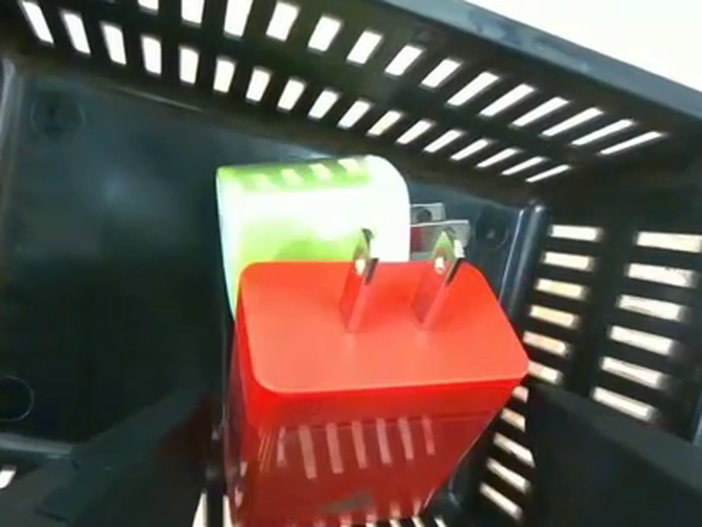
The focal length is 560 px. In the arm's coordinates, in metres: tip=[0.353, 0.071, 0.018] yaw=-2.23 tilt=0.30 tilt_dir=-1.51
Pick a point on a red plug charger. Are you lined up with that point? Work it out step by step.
Red plug charger: pixel (361, 397)
Spot straight below the gripper: (373, 404)
Gap right in the image ≈ -0.010 m
Gap up in the image ≈ 0.010 m
Image right, in the arm's axes = (cos(yaw), sin(yaw)) = (cos(-2.23), sin(-2.23)) = (-0.612, -0.790)
Image up, in the arm's axes = (-sin(yaw), cos(yaw)) = (0.790, -0.612)
Move = gap right × image right + gap up × image up = -0.010 × (-0.612, -0.790) + 0.010 × (0.790, -0.612) = (0.014, 0.002) m
Goal = tip + move = (0.353, 0.071) + (0.014, 0.002) = (0.367, 0.073) m
Distance to move = √(0.014² + 0.002²) = 0.014 m
Lined up (within 0.02 m)? 0.014 < 0.02, so yes
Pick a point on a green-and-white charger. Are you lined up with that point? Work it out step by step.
Green-and-white charger: pixel (301, 208)
Spot straight below the gripper: (373, 404)
Gap right in the image ≈ -0.014 m
Gap up in the image ≈ 0.038 m
Image right, in the arm's axes = (cos(yaw), sin(yaw)) = (cos(-2.23), sin(-2.23)) = (-0.612, -0.790)
Image up, in the arm's axes = (-sin(yaw), cos(yaw)) = (0.790, -0.612)
Move = gap right × image right + gap up × image up = -0.014 × (-0.612, -0.790) + 0.038 × (0.790, -0.612) = (0.039, -0.012) m
Goal = tip + move = (0.353, 0.071) + (0.039, -0.012) = (0.392, 0.059) m
Distance to move = √(0.039² + (-0.012)²) = 0.041 m
Lined up (within 0.02 m)? 0.041 ≥ 0.02, so no
